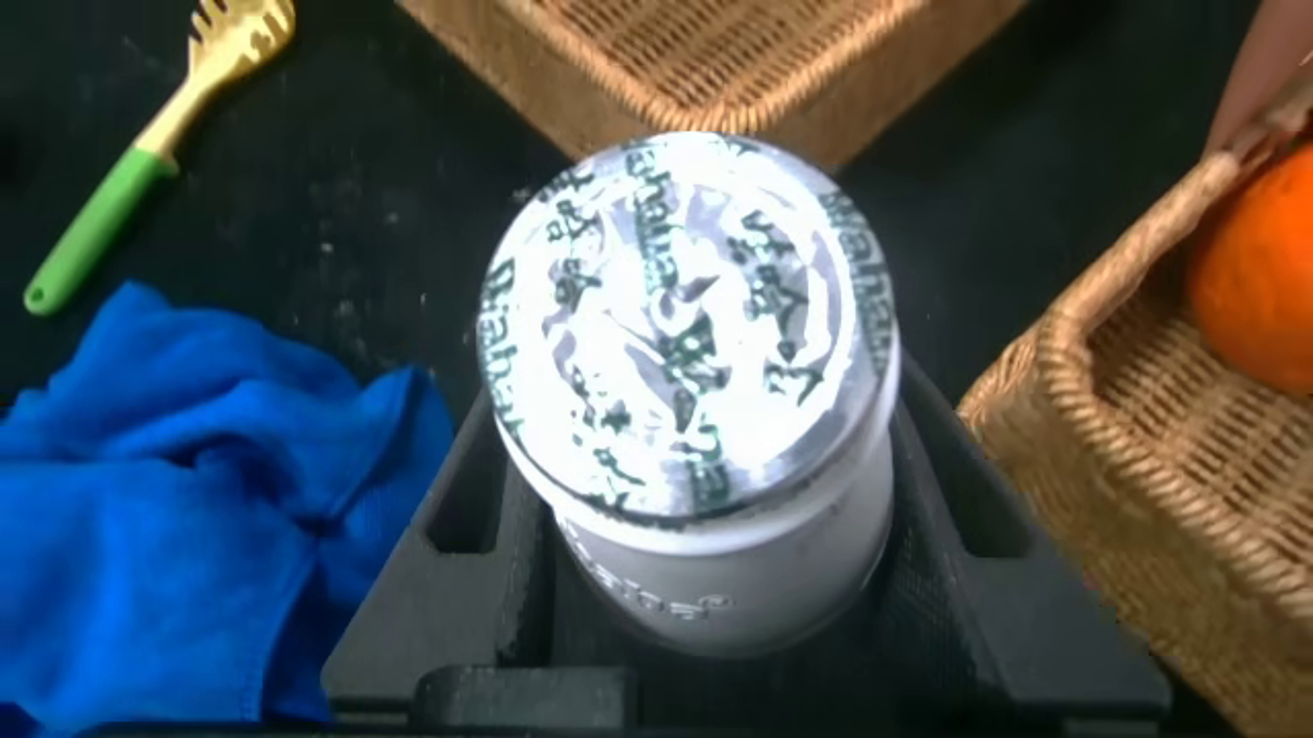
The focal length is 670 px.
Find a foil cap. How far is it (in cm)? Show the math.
Location: (688, 318)
Edges: (491, 388), (884, 262)
Apparent size = √((884 - 491)² + (388 - 262)²) = 413 px
True size ≈ 4.1 cm
Depth = focal length × true size / apparent size = 670 × 4.1 / 413 = 6.7 cm
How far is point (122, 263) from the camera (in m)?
0.269
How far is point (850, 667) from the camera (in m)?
0.194
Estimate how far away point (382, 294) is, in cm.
25.4
